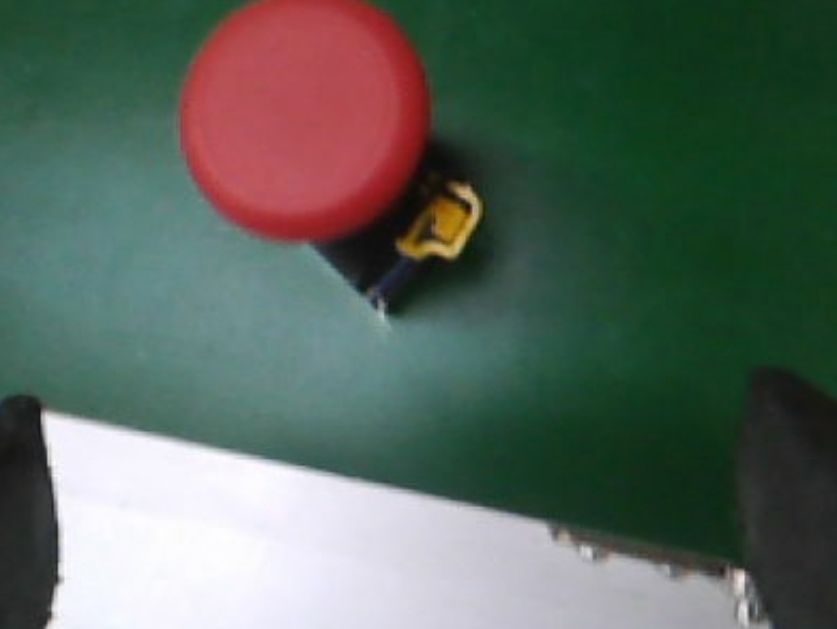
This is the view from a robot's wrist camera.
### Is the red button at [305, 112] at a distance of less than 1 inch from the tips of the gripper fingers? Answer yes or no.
no

